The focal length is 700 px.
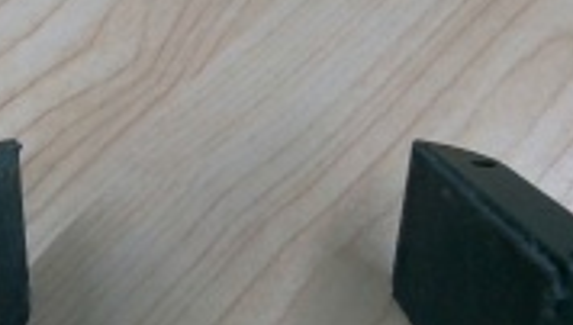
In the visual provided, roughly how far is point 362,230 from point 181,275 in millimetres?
30

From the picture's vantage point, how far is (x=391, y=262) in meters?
0.113

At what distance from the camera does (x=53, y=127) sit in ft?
0.377

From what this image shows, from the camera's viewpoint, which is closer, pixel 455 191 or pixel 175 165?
pixel 455 191

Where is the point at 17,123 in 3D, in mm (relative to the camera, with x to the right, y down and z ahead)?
(-46, -7, 114)

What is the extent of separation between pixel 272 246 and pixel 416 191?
0.088 feet

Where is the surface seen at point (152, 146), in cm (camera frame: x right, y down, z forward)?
(-2.3, -0.3, 11.6)

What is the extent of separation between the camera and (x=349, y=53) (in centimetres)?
13.2

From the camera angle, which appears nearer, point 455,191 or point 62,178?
point 455,191

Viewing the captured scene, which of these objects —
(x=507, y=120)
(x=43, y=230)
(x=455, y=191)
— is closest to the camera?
(x=455, y=191)

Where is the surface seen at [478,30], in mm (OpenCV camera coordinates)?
(35, -24, 140)

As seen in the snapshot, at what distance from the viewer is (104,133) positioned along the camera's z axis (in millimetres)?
116

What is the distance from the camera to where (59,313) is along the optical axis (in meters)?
0.099

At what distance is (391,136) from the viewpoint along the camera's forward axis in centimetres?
12.5

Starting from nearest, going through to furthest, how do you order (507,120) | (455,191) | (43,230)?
(455,191), (43,230), (507,120)

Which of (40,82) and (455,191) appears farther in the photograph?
(40,82)

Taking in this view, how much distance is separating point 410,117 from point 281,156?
2.4 cm

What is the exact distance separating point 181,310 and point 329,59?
55mm

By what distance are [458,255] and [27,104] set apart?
75 millimetres

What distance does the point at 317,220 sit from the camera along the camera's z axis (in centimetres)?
11.4

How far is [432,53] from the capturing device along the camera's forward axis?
135 millimetres

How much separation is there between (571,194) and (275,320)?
5.5 centimetres

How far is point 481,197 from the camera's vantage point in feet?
0.263
